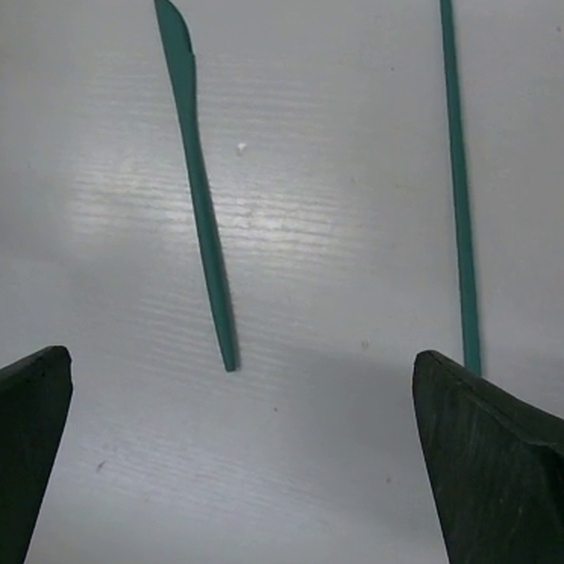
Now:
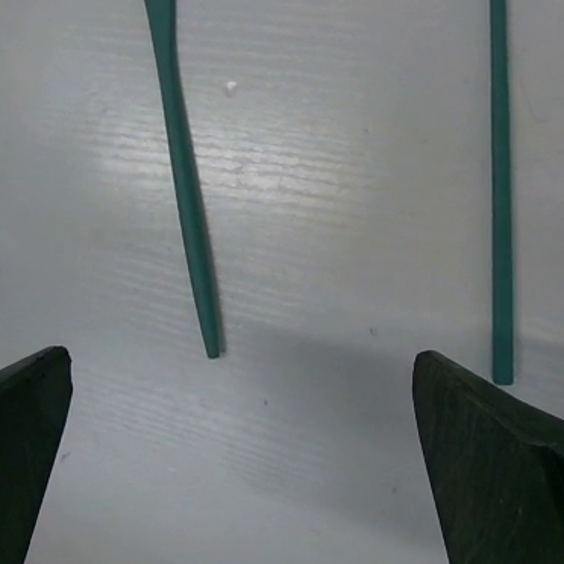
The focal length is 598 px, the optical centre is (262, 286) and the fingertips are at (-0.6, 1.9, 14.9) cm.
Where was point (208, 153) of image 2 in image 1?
[223, 201]
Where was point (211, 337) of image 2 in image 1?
[228, 354]
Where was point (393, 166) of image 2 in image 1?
[376, 208]
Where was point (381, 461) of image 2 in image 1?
[379, 458]
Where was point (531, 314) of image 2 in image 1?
[494, 328]
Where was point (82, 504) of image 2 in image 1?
[114, 508]
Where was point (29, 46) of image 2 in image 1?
[75, 119]
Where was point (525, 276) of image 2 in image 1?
[487, 296]
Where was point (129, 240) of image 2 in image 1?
[156, 274]
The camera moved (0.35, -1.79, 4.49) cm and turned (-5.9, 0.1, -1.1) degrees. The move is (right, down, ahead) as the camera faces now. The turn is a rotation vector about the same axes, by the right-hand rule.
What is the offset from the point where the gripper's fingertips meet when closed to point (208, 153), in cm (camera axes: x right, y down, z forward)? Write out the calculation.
In image 1: (223, 201)
Lens distortion: small
Corrected for the turn = (223, 201) rotated by (5.9, -0.1, 1.1) degrees = (223, 136)
Parallax in y = 136 - 153 = -17 px
Pixels from centre = 136 - 286 = -150 px
Depth = (focal length · move down - pixels from centre · move ahead) / parallax = (598 · (-1.79) - (-150) · 4.49) / (-17) = (-1070.42 - (-673.5)) / (-17) = -396.92 / (-17) = 23.3 cm
Right of the camera = (x - centre x) · depth / focal length = (208 - 262) · 23.3 / 598 = -2.1 cm
Down from the camera = (y - centre y) · depth / focal length = (153 - 286) · 23.3 / 598 = -5.2 cm
From the fingertips = (right, down, depth) - fingertips = (-2.1, -5.2, 23.3) - (-0.6, 1.9, 14.9) = (-1.5, -7.1, 8.4) cm
Between the fingers? no
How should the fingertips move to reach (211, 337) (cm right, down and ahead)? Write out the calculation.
In image 1: (228, 354)
Lens distortion: small
Corrected for the turn = (228, 354) rotated by (5.9, -0.1, 1.1) degrees = (226, 291)
Parallax in y = 291 - 337 = -46 px
Pixels from centre = 291 - 286 = 5 px
Depth = (focal length · move down - pixels from centre · move ahead) / parallax = (598 · (-1.79) - 5 · 4.49) / (-46) = (-1070.42 - 22.45) / (-46) = -1092.87 / (-46) = 23.8 cm
Right of the camera = (x - centre x) · depth / focal length = (211 - 262) · 23.8 / 598 = -2.0 cm
Down from the camera = (y - centre y) · depth / focal length = (337 - 286) · 23.8 / 598 = 2.0 cm
From the fingertips = (right, down, depth) - fingertips = (-2.0, 2.0, 23.8) - (-0.6, 1.9, 14.9) = (-1.4, 0.1, 8.9) cm
Between the fingers? no
